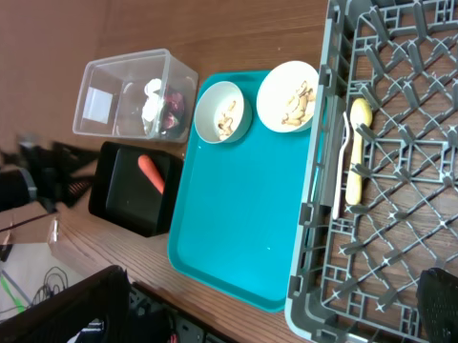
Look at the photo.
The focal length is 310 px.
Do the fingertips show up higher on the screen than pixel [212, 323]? yes
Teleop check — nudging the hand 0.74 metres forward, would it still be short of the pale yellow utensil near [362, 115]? no
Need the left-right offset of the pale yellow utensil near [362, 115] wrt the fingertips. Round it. right by 5 inches
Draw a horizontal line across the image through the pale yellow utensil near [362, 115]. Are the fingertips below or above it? below
